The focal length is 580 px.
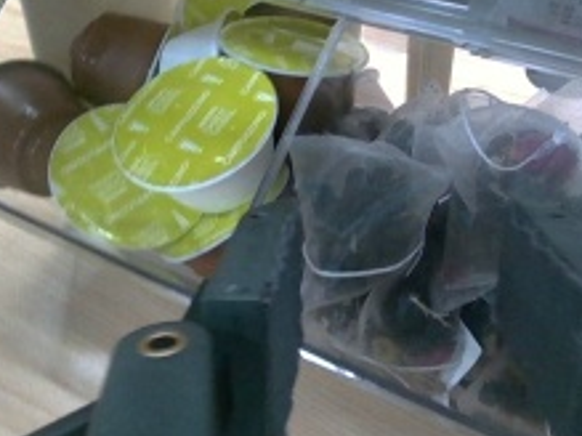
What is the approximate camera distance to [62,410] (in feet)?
0.75

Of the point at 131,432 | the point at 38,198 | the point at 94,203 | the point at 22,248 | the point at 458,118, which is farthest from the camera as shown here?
the point at 22,248

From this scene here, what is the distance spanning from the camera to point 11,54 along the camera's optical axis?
230mm

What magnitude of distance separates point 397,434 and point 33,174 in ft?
0.52

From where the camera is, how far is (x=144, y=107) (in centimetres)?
19.2

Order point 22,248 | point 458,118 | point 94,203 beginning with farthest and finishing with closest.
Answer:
1. point 22,248
2. point 94,203
3. point 458,118

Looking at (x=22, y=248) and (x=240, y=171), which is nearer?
(x=240, y=171)

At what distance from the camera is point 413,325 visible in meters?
0.17

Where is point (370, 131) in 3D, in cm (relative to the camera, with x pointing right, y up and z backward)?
(2.7, 2.9, -19.2)

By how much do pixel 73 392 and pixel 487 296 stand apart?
6.40 inches

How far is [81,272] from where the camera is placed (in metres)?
0.27

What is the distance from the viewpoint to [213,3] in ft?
0.83

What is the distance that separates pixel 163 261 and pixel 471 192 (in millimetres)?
106

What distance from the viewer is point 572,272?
7.1 centimetres

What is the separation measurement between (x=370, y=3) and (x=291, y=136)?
4.3 cm

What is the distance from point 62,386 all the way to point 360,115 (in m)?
0.16

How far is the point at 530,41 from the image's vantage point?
0.13 metres

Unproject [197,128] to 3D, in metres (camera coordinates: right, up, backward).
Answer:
(-0.028, 0.027, -0.181)

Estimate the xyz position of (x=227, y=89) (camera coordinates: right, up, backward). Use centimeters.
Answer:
(-2.0, 4.1, -18.7)

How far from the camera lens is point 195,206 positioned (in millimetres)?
191

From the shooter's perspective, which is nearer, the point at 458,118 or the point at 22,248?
the point at 458,118

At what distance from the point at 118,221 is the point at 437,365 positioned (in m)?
0.11
